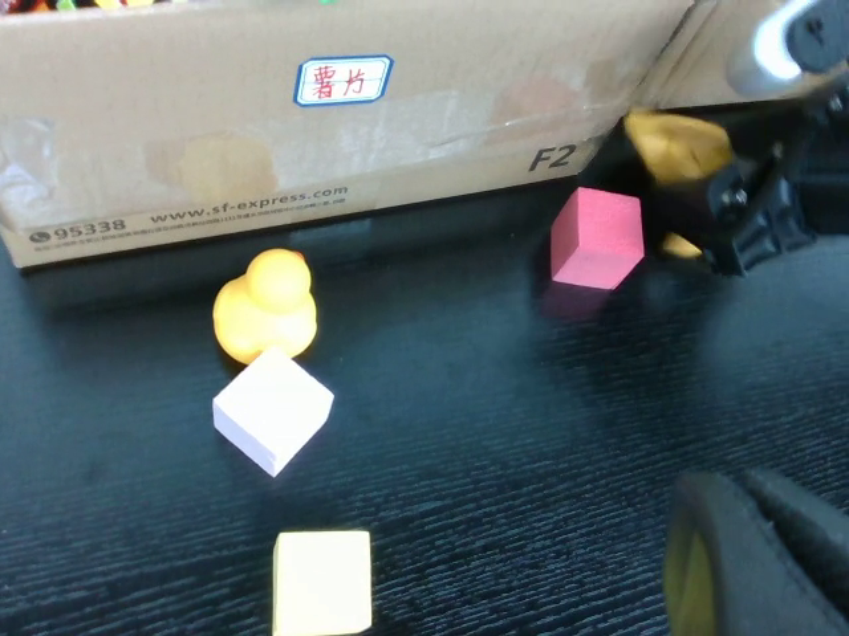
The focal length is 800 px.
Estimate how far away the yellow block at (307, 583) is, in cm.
30.5
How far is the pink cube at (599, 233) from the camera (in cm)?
43.8
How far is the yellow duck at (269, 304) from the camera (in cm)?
36.7
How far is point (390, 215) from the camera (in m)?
0.441
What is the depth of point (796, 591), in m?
0.080
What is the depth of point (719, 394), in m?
0.433
